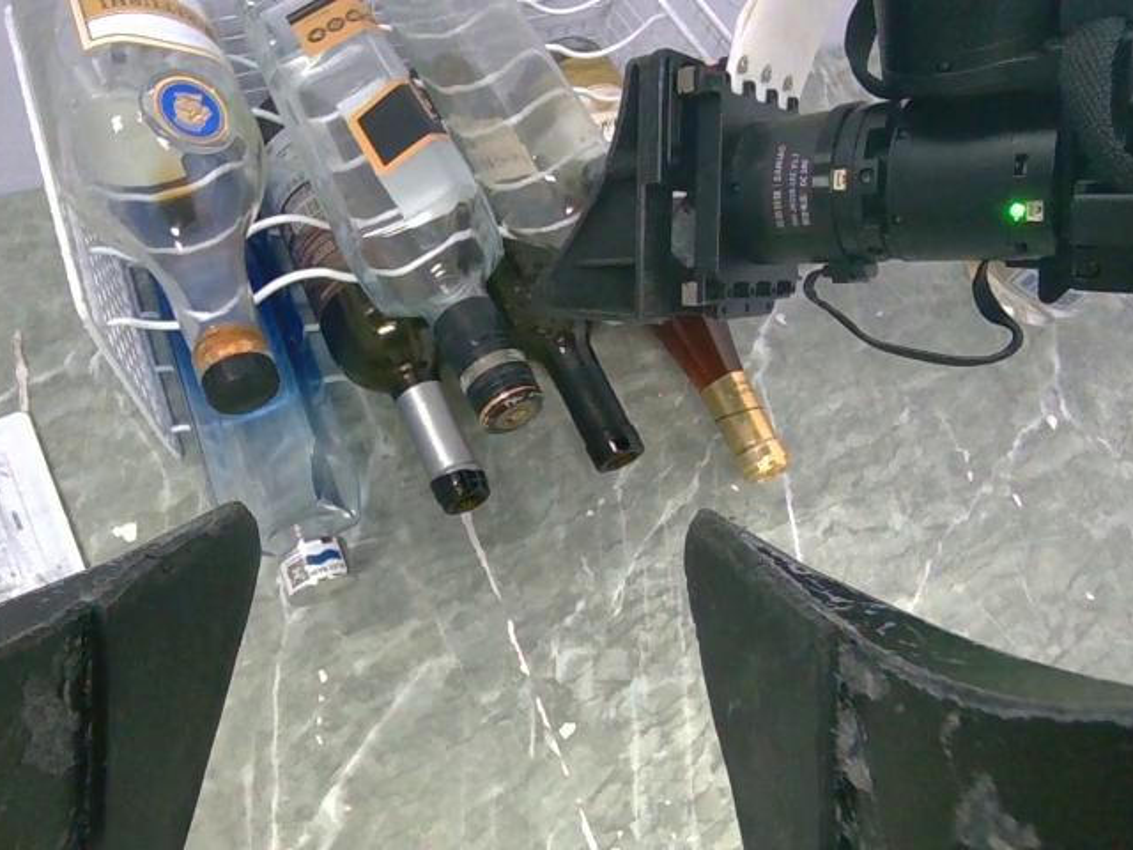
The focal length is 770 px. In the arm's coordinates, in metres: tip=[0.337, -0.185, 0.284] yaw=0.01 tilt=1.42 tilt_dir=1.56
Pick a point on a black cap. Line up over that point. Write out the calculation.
Black cap: at (239, 381)
Going straight down, the gripper lands at: (428, 736)
Offset right in the image ≈ -0.082 m
Offset up in the image ≈ 0.101 m
Image right, in the arm's axes = (cos(yaw), sin(yaw)) = (cos(0.01), sin(0.01)) = (1.000, 0.010)
Image up, in the arm's axes = (-sin(yaw), cos(yaw)) = (-0.010, 1.000)
Move = offset right * image right + offset up * image up = -0.082 * (1.000, 0.010) + 0.101 * (-0.010, 1.000) = (-0.083, 0.100) m
New position = tip + move = (0.337, -0.185) + (-0.083, 0.100) = (0.254, -0.085) m
Distance to move = sqrt((-0.083)^2 + 0.100^2) = 0.130 m
Already lined up (within 0.02 m)? 0.130 >= 0.02, so no
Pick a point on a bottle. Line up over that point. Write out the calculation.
Bottle: at (379, 158)
Going straight down, the gripper lands at: (428, 736)
Offset right in the image ≈ -0.038 m
Offset up in the image ≈ 0.206 m
Image right, in the arm's axes = (cos(yaw), sin(yaw)) = (cos(0.01), sin(0.01)) = (1.000, 0.010)
Image up, in the arm's axes = (-sin(yaw), cos(yaw)) = (-0.010, 1.000)
Move = offset right * image right + offset up * image up = -0.038 * (1.000, 0.010) + 0.206 * (-0.010, 1.000) = (-0.040, 0.206) m
New position = tip + move = (0.337, -0.185) + (-0.040, 0.206) = (0.297, 0.021) m
Distance to move = sqrt((-0.040)^2 + 0.206^2) = 0.210 m
Already lined up (within 0.02 m)? 0.210 >= 0.02, so no
